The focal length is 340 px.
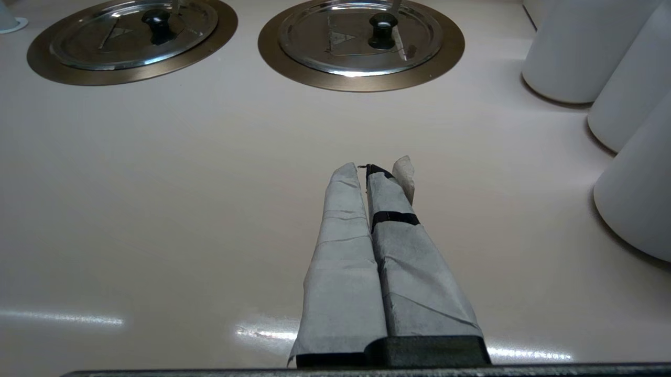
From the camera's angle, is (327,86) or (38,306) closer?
(38,306)

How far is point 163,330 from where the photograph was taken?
222 mm

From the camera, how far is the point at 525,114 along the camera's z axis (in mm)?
370

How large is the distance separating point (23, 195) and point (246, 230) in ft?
0.671

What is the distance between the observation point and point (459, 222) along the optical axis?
10.96 inches

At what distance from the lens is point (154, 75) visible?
0.414 meters

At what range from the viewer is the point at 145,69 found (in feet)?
1.385

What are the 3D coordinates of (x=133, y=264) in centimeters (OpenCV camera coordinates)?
(-15.6, 5.7, 25.3)

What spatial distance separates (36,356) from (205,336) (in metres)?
0.106

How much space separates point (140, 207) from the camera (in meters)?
0.286

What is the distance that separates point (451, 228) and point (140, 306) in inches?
9.41

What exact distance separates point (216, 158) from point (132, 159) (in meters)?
0.080

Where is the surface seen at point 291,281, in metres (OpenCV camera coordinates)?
(-0.034, 0.067, 0.244)

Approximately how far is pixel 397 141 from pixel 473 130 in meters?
0.083

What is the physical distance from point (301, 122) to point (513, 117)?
231mm

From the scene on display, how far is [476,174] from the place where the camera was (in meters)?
0.313

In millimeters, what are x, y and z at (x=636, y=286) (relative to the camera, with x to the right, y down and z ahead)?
(214, 70, 241)

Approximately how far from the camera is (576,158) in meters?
0.324

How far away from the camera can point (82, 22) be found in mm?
481

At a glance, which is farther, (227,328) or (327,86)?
(327,86)

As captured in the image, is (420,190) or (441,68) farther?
(441,68)
